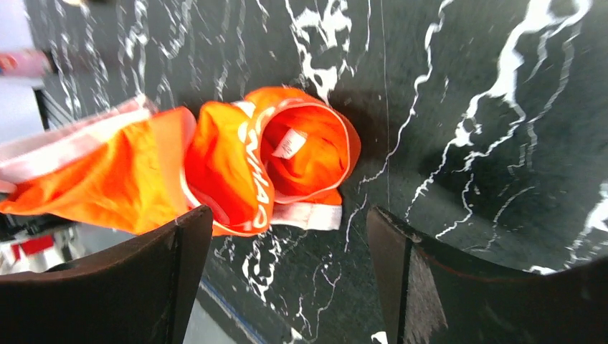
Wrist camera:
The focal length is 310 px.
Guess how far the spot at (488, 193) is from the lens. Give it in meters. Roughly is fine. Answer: 0.16 m
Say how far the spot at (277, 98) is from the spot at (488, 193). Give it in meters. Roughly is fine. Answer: 0.13 m
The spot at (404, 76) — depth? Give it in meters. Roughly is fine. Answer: 0.17 m
